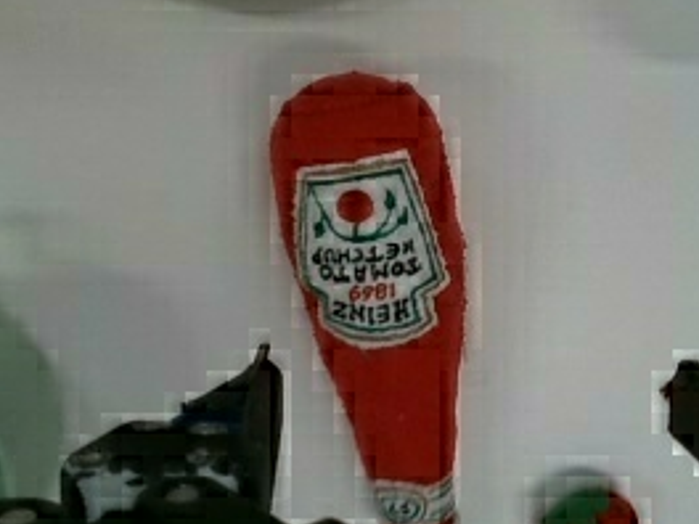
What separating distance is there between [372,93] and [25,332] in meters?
0.179

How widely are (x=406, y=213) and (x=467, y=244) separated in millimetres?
49

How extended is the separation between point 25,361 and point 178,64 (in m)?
0.141

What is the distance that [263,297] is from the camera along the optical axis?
35.6 centimetres

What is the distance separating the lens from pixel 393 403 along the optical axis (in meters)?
0.326

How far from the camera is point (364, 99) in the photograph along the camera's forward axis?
1.058 ft

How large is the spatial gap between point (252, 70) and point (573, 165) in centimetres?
14.6

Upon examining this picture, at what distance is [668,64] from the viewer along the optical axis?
360 millimetres

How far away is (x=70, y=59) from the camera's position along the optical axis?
34.8cm

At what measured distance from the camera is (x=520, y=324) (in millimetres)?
355

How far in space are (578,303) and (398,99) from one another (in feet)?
0.391

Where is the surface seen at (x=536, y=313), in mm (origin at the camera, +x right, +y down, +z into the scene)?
(80, 22, 356)

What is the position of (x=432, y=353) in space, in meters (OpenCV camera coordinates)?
(0.033, 0.036, 0.325)

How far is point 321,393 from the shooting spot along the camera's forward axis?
35.3 centimetres

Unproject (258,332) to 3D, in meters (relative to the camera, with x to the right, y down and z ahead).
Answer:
(-0.040, 0.030, 0.354)

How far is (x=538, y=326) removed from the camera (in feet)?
1.167

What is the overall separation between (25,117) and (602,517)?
11.76 inches

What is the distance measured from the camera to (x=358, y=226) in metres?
0.316
